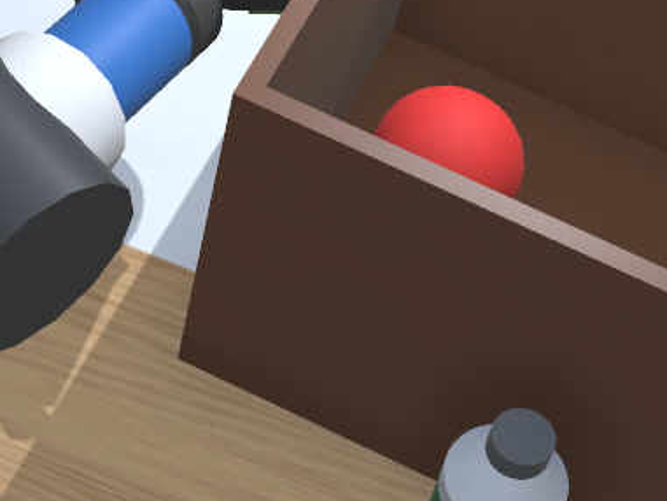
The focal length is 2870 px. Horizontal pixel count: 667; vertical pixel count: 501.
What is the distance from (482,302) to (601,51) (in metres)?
0.268

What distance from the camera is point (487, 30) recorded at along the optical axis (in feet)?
5.067

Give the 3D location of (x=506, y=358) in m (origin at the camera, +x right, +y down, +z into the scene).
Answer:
(0.080, 0.049, 1.320)

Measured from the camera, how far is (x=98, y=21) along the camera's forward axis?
1293 millimetres

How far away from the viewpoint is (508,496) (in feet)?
4.272

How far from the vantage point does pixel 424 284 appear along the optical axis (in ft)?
4.279

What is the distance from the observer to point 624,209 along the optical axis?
1.531m

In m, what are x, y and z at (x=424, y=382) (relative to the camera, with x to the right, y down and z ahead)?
(0.043, 0.063, 1.362)

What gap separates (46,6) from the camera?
61.21 inches

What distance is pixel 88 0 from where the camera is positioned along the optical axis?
1310mm

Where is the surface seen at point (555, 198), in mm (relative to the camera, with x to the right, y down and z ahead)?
(118, -27, 1528)

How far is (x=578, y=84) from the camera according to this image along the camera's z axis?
1.546m

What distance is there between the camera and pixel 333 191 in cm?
128.1
